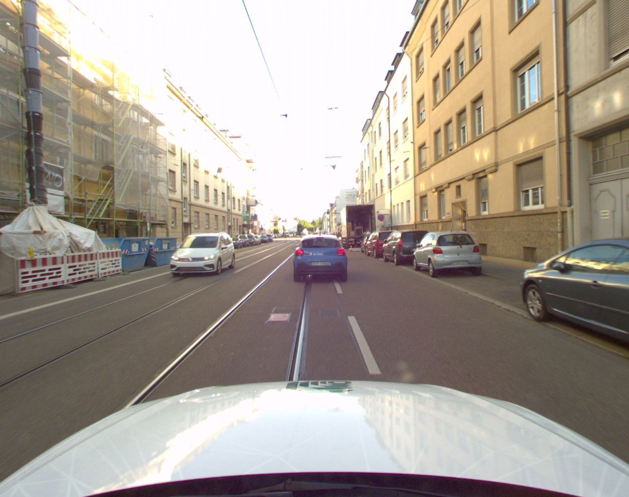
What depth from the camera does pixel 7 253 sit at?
1188 centimetres

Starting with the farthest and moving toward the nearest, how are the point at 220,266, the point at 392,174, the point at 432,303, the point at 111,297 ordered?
1. the point at 392,174
2. the point at 220,266
3. the point at 111,297
4. the point at 432,303

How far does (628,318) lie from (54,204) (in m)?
18.4

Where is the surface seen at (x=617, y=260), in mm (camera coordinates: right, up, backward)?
(3763, -143, -5004)

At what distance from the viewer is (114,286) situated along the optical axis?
1277cm

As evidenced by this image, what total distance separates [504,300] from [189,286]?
8.50m

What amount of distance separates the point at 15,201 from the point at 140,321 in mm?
13729

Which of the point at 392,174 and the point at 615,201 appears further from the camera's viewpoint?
the point at 392,174

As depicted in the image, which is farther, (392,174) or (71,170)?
(392,174)

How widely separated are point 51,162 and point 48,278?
6.67 meters

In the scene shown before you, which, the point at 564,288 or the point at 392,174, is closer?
the point at 564,288

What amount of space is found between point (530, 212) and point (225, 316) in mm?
11411

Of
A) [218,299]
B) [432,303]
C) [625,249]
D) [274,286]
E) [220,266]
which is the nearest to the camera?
[625,249]

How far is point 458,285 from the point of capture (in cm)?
1102

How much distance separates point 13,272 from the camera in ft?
34.5

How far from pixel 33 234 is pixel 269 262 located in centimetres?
1061

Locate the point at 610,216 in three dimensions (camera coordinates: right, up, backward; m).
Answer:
(7.83, 0.84, -10.59)

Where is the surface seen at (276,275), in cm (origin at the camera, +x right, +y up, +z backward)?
(-139, -95, -1449)

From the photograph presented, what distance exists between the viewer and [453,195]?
21.5 m

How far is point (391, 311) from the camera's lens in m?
7.61

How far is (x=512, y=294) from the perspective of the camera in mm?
9005

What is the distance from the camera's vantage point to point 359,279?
12766mm

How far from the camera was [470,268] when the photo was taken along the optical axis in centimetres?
1349
